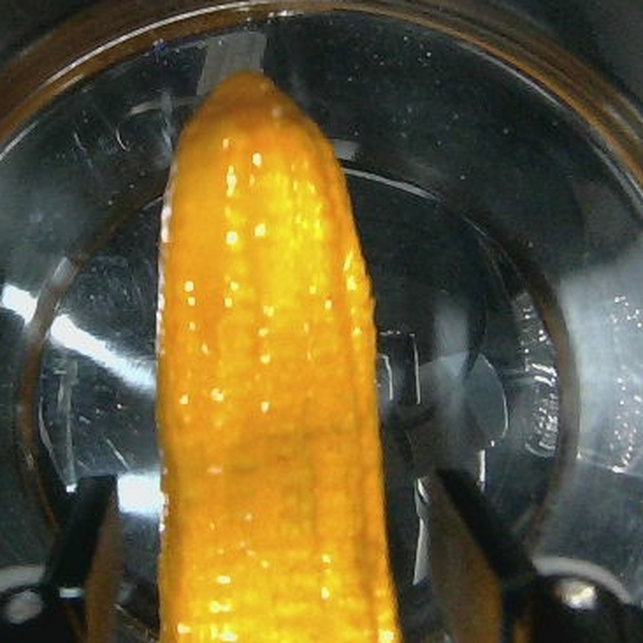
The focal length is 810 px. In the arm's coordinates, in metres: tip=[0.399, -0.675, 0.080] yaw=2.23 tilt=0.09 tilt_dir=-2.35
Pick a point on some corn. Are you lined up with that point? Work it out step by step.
Corn: at (267, 415)
Going straight down, the gripper lands at: (271, 514)
Gap right in the image ~ 0.000 m
Gap up in the image ~ 0.020 m
Image right, in the arm's axes = (cos(yaw), sin(yaw)) = (cos(2.23), sin(2.23)) = (-0.612, 0.790)
Image up, in the arm's axes = (-sin(yaw), cos(yaw)) = (-0.790, -0.612)
Move = gap right * image right + gap up * image up = 0.000 * (-0.612, 0.790) + 0.020 * (-0.790, -0.612) = (-0.016, -0.012) m
New position = tip + move = (0.399, -0.675) + (-0.016, -0.012) = (0.383, -0.687) m
Length of the move = sqrt((-0.016)**2 + (-0.012)**2) = 0.02000 m
Lined up (within 0.02 m)? 0.02000 >= 0.02, so no
